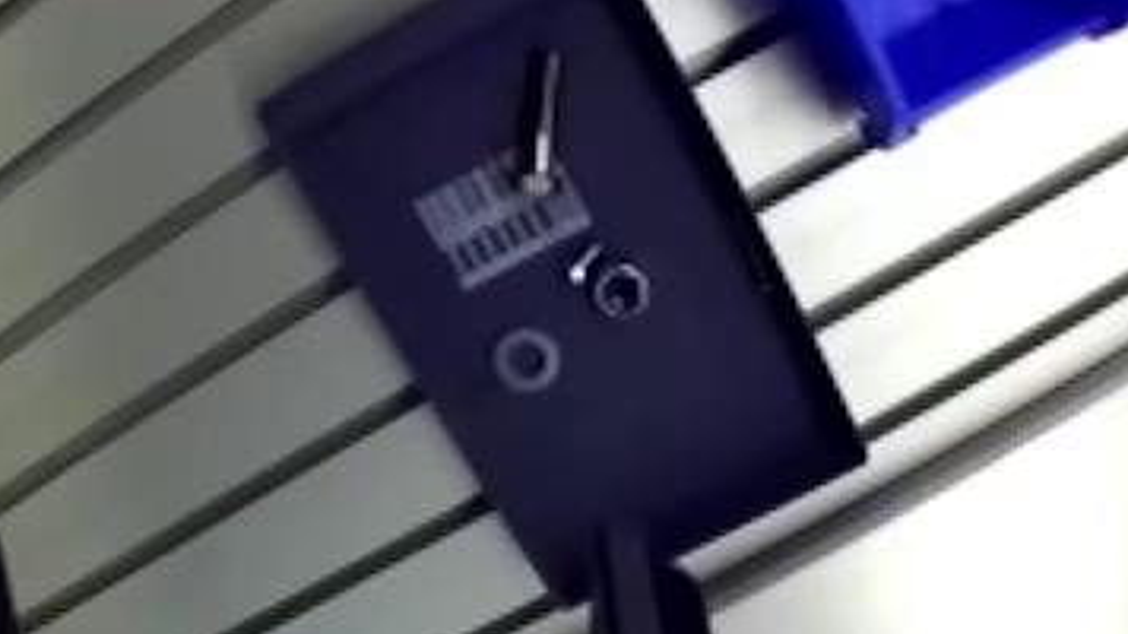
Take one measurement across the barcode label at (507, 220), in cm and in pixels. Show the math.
Actual size ~ 3.6 cm
Edge pixels: (479, 168), (529, 260)
Size in the image = sqrt((529 - 479)**2 + (260 - 168)**2) = 105 px
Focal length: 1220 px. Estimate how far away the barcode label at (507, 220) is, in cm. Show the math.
Distance from the camera = focal length * actual size / size in the image = 1220 * 3.6 / 105 = 41.8 cm
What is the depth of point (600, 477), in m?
0.448
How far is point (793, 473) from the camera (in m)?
0.444
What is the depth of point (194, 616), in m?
0.479
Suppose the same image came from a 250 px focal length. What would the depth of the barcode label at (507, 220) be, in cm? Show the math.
Distance from the camera = focal length * actual size / size in the image = 250 * 3.6 / 105 = 8.6 cm
